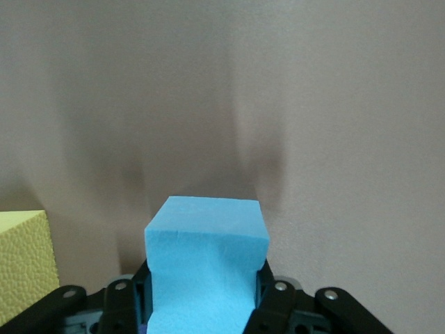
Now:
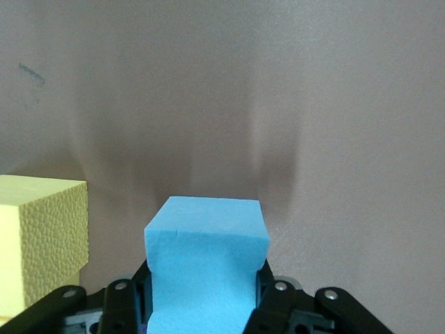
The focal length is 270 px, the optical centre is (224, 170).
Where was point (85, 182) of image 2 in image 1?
[43, 211]
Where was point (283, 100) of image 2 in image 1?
[223, 109]
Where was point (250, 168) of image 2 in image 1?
[201, 179]
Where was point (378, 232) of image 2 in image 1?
[334, 226]
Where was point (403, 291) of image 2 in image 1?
[365, 279]
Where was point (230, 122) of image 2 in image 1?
[174, 137]
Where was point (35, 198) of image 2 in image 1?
out of view
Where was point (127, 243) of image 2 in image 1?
[94, 265]
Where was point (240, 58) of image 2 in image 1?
[175, 72]
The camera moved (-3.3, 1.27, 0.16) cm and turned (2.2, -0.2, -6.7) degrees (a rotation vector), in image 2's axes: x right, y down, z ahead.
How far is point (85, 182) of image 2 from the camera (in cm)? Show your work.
In image 1: (43, 211)
Lens distortion: small
Without the rotation = (43, 211) rotated by (-2.2, 0.2, 6.7) degrees = (39, 200)
Disparity in x = 39 - 85 = -46 px
Pixels from centre = 39 - 224 = -185 px
Depth = (focal length * move right - pixels from centre * move ahead) / disparity = (270 * (-3.3) - (-185) * 0.16) / (-46) = (-891 - (-29.6)) / (-46) = -861.4 / (-46) = 18.7 cm
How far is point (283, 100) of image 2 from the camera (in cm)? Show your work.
In image 1: (223, 109)
Lens distortion: small
Without the rotation = (223, 109) rotated by (-2.2, 0.2, 6.7) degrees = (230, 120)
Disparity in x = 230 - 283 = -53 px
Pixels from centre = 230 - 224 = 6 px
Depth = (focal length * move right - pixels from centre * move ahead) / disparity = (270 * (-3.3) - 6 * 0.16) / (-53) = (-891 - 0.96) / (-53) = -891.96 / (-53) = 16.8 cm
